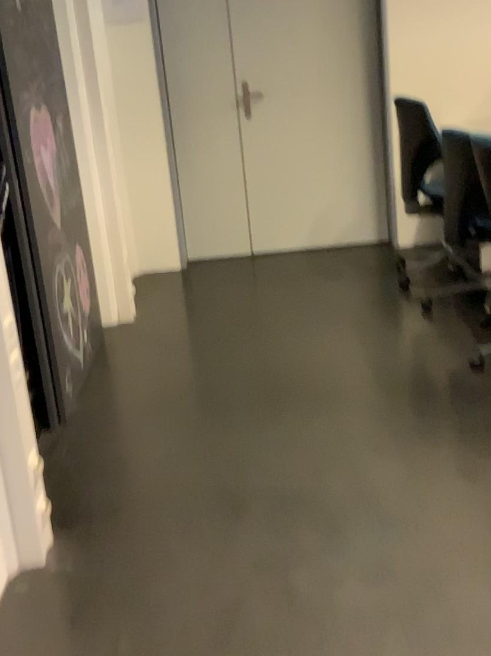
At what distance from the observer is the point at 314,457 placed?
330 cm

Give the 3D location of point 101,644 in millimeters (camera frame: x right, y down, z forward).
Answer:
(-363, 797, 2469)

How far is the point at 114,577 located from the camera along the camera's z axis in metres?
2.74

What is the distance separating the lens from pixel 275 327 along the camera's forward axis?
4.58 metres

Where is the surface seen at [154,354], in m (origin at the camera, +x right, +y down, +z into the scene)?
(-0.41, 0.12, 4.38)

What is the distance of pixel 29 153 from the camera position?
3813mm

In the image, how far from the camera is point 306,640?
2.40m

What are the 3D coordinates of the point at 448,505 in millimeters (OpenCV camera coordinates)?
(618, 541, 2908)

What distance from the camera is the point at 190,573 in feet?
8.94

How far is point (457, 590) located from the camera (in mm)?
2511

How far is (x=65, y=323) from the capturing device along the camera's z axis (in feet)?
13.9

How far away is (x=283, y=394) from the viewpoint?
12.6ft
